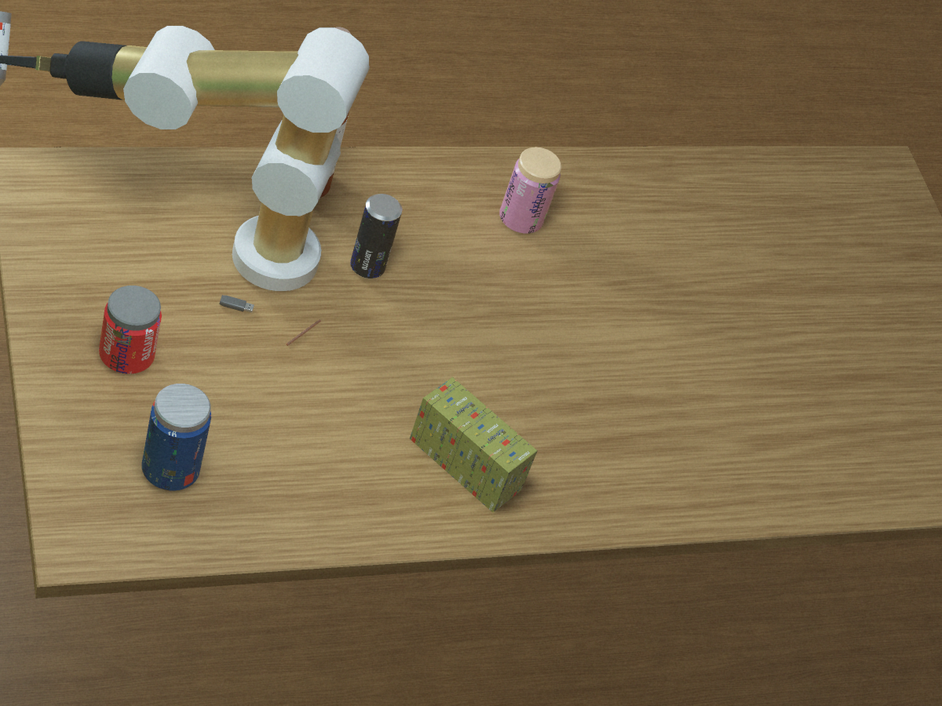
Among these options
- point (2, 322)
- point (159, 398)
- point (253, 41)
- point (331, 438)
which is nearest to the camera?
point (159, 398)

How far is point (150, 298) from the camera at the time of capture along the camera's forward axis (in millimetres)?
2813

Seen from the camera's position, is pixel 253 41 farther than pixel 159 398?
Yes

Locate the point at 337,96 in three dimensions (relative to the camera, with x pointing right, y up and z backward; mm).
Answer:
(-175, 336, -2724)

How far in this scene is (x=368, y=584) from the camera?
3.783 meters

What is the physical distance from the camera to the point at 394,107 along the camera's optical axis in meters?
4.606

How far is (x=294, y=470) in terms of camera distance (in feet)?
9.248

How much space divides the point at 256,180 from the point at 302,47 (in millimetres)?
209

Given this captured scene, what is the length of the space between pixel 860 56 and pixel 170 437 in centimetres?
290.1

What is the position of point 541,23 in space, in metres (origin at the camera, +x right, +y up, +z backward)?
(0.165, 0.774, -4.901)

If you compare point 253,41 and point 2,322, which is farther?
point 253,41

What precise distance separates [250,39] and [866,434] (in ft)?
6.735

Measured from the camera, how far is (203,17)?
4.652m

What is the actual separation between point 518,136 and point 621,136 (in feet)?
0.807

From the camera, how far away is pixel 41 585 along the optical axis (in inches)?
103.02

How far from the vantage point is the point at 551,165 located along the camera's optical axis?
3129 mm

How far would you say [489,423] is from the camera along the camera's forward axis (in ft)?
9.264
